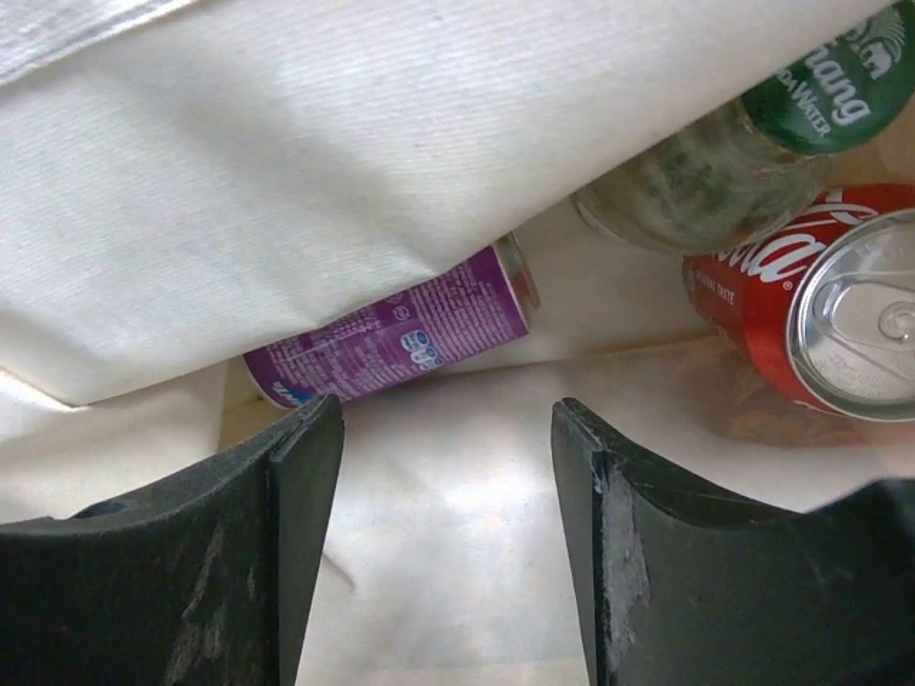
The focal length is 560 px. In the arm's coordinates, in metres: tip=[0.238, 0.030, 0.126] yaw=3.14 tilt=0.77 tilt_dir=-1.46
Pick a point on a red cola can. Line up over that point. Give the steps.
Red cola can: at (829, 306)
Where the gripper would land: (486, 348)
Offset right in the image ≈ 0.098 m
Offset up in the image ≈ 0.025 m
Image right, in the arm's axes = (cos(yaw), sin(yaw)) = (cos(3.14), sin(3.14)) = (-1.000, 0.002)
Image up, in the arm's axes = (-sin(yaw), cos(yaw)) = (-0.002, -1.000)
Move = offset right × image right + offset up × image up = 0.098 × (-1.000, 0.002) + 0.025 × (-0.002, -1.000) = (-0.098, -0.025) m
Goal = tip + move = (0.238, 0.030) + (-0.098, -0.025) = (0.140, 0.005) m
Distance to move = √((-0.098)² + (-0.025)²) = 0.101 m
Already lined up (within 0.02 m)? 0.101 ≥ 0.02, so no
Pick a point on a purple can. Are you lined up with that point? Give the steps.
Purple can: at (393, 336)
Where the gripper would land: (486, 348)
Offset right in the image ≈ -0.031 m
Offset up in the image ≈ 0.010 m
Image right, in the arm's axes = (cos(yaw), sin(yaw)) = (cos(3.14), sin(3.14)) = (-1.000, 0.002)
Image up, in the arm's axes = (-sin(yaw), cos(yaw)) = (-0.002, -1.000)
Move = offset right × image right + offset up × image up = -0.031 × (-1.000, 0.002) + 0.010 × (-0.002, -1.000) = (0.031, -0.010) m
Goal = tip + move = (0.238, 0.030) + (0.031, -0.010) = (0.269, 0.020) m
Distance to move = √(0.031² + (-0.010)²) = 0.033 m
Lined up (within 0.02 m)? 0.033 ≥ 0.02, so no
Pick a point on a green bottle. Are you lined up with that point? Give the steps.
Green bottle: at (729, 150)
Where the gripper would land: (486, 348)
Offset right in the image ≈ 0.063 m
Offset up in the image ≈ 0.061 m
Image right, in the arm's axes = (cos(yaw), sin(yaw)) = (cos(3.14), sin(3.14)) = (-1.000, 0.002)
Image up, in the arm's axes = (-sin(yaw), cos(yaw)) = (-0.002, -1.000)
Move = offset right × image right + offset up × image up = 0.063 × (-1.000, 0.002) + 0.061 × (-0.002, -1.000) = (-0.063, -0.061) m
Goal = tip + move = (0.238, 0.030) + (-0.063, -0.061) = (0.175, -0.031) m
Distance to move = √((-0.063)² + (-0.061)²) = 0.088 m
Lined up (within 0.02 m)? 0.088 ≥ 0.02, so no
